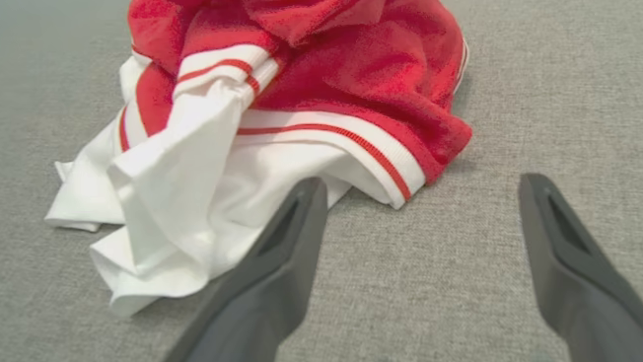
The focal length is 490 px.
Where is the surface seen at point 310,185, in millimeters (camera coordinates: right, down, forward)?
(-2, 1, 105)

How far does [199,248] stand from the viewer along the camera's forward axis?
17.1cm

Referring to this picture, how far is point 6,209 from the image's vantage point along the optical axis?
10.13 inches

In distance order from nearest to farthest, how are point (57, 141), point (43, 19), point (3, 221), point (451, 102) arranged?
point (451, 102), point (3, 221), point (57, 141), point (43, 19)

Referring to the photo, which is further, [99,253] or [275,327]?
[99,253]

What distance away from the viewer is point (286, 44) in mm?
184

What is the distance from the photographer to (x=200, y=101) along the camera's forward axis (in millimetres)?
178

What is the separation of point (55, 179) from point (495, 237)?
21.5 cm

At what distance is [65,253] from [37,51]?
0.252m

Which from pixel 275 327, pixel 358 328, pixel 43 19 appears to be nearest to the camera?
pixel 275 327

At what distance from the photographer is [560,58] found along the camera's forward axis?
22.8 cm

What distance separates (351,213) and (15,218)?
16.2cm

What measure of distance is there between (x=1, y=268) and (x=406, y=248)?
17.2 cm

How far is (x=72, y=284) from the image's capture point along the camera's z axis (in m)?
0.208

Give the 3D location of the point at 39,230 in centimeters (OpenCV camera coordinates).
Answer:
(-12.2, 2.1, 23.8)

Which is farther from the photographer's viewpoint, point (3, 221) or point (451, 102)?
point (3, 221)

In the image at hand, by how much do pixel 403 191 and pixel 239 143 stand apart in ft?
0.216

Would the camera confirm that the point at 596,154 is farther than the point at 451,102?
No

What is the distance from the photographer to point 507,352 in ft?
0.453

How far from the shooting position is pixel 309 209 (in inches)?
3.85

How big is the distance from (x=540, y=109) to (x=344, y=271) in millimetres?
112

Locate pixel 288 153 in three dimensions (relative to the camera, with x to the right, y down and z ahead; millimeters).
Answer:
(-11, -10, 186)

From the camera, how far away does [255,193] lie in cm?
18.6
